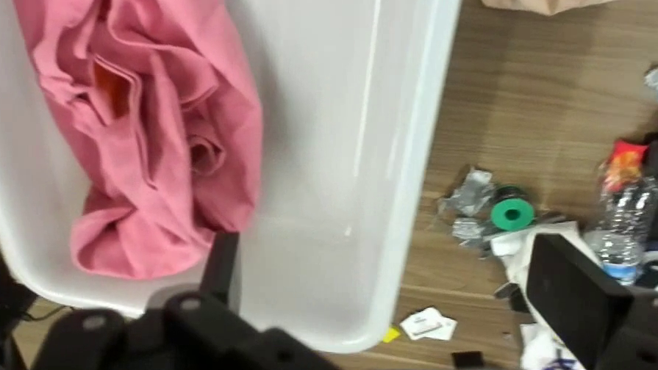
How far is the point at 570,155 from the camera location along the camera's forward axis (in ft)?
2.209

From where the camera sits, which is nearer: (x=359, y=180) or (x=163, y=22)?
(x=163, y=22)

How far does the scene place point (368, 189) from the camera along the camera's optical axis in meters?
0.387

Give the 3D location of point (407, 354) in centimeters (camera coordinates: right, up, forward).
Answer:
(12.9, -28.4, 91.8)

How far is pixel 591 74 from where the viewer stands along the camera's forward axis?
0.614 m

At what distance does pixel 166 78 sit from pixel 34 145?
0.117 metres

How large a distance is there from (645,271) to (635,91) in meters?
0.246

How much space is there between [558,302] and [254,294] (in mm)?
274

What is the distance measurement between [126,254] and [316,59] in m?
0.194

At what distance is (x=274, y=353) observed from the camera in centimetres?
9.2

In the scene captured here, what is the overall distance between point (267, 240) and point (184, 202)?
0.125 meters

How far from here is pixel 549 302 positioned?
156 mm

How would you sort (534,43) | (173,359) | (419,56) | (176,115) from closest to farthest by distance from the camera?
(173,359), (419,56), (176,115), (534,43)

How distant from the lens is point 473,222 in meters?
0.730

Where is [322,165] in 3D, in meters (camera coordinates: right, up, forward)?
(-0.005, 0.015, 0.402)

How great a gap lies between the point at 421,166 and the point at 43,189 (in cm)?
27.0

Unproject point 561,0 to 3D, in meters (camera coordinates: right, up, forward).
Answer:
(0.223, 0.179, 0.540)

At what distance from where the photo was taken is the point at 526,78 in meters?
0.624

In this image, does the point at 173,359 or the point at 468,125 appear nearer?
the point at 173,359

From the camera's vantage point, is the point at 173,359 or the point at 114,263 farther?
the point at 114,263

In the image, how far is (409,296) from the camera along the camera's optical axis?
0.838m

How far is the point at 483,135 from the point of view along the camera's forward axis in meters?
0.670

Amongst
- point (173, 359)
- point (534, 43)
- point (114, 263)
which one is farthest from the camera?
point (534, 43)
